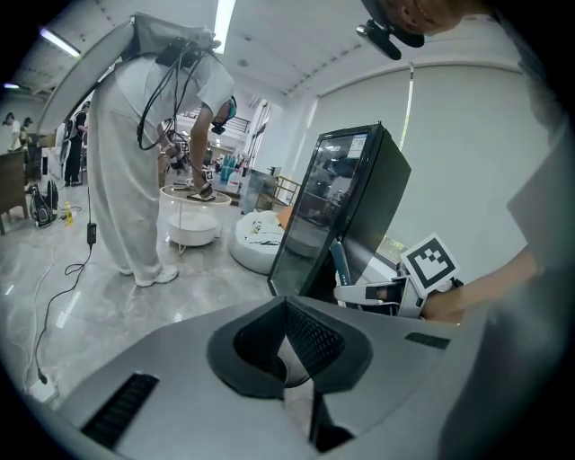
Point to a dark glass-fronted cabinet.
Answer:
(345, 207)

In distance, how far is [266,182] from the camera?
2208mm

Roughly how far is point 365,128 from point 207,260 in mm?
1233

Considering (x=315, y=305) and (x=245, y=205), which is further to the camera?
(x=245, y=205)

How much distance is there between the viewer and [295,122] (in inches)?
83.44

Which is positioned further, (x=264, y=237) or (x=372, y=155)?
(x=264, y=237)

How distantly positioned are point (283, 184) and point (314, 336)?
2.47 metres

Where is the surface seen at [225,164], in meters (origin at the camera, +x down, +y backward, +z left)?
(-2.127, -3.893, 1.870)

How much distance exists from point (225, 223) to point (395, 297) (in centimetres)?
186.5

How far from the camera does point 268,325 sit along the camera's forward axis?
8.1cm

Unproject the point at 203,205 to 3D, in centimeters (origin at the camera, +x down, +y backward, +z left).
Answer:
(-17.9, -84.5, 55.6)

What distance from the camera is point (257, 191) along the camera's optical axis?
223.3cm

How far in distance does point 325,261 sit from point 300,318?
1.530ft

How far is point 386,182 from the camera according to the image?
46.7 cm

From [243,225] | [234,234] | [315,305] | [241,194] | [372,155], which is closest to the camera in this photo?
[315,305]

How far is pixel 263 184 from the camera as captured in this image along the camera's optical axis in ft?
7.23

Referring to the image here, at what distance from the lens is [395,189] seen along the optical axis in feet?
1.69

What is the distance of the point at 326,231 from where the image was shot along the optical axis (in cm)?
53.4
